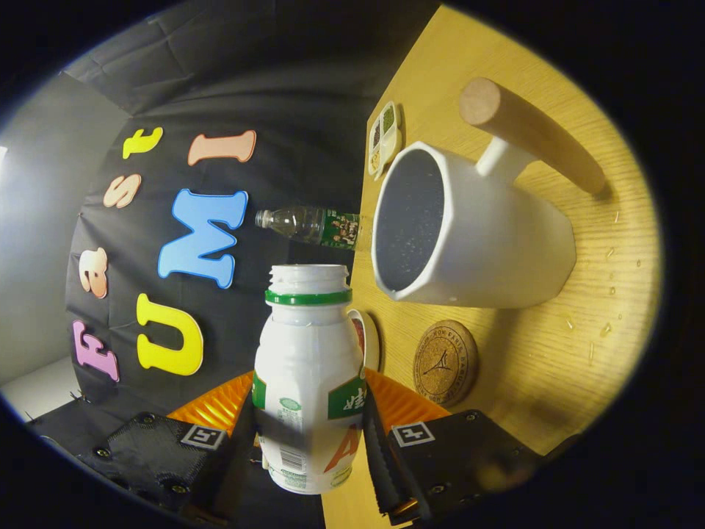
Question: What's the z-distance of the spot at pixel (322, 454) from the camera in cm?
Answer: 8.4cm.

Question: Compared with the round cork coaster seen at (445, 363), is the small white plastic bottle seen at (308, 382) closer to the camera?
Answer: Yep.

Question: Find the distance between the round cork coaster seen at (445, 363) and the small white plastic bottle seen at (308, 382). Give it in cm.
Answer: 14.7cm.

Question: Report the depth value at the spot at pixel (277, 109). Give it in cm.
Answer: 68.7cm.

